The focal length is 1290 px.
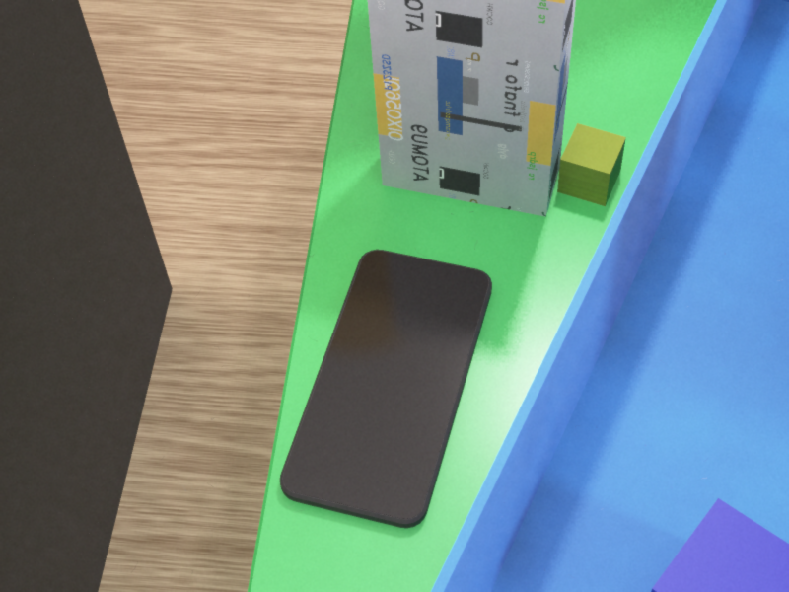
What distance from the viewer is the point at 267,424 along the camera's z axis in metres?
1.633

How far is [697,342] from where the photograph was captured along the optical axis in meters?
0.686

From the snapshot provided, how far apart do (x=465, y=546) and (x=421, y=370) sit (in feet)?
0.611

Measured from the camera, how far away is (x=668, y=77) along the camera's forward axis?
799 millimetres

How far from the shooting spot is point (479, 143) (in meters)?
0.705

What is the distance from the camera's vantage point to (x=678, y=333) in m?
0.690

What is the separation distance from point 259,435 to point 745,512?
41.49 inches

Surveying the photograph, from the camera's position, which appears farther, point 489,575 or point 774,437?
point 774,437

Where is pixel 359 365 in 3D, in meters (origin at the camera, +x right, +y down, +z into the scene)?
(-0.019, 0.037, 0.681)

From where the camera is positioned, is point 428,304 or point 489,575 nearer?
point 489,575

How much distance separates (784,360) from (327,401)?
241 mm

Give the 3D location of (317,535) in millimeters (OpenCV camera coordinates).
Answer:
(-38, 118, 636)

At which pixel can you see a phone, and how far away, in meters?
[388, 389], 0.672 meters

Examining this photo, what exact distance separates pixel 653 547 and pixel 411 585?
0.118m

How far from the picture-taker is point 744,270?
2.333 feet

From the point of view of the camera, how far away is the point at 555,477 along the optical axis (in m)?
0.645

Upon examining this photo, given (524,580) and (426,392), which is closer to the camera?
(524,580)

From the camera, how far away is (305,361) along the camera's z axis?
2.276 feet
